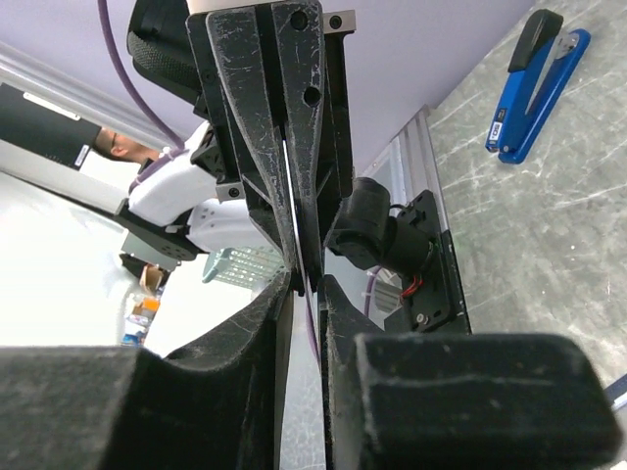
**wondering how long the blue stapler is
I need it in cm. Spell it out.**
Fourteen centimetres.

